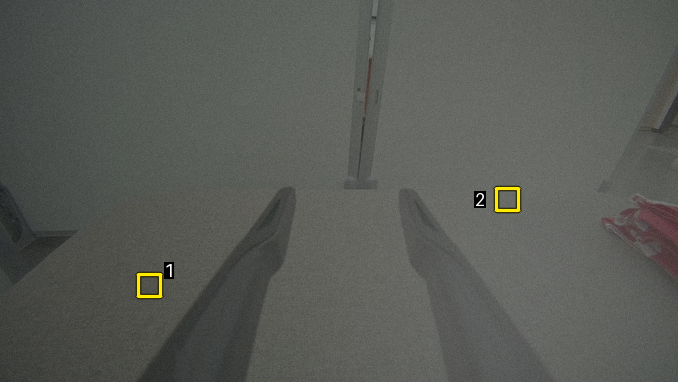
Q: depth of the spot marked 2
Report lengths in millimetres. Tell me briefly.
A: The spot marked 2 is at a depth of 478mm.
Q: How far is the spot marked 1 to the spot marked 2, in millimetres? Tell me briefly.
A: Straight-line distance, the spot marked 1 to the spot marked 2: 562mm.
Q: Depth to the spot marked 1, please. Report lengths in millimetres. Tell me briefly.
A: The z-distance from the camera to the spot marked 1 is 263mm.
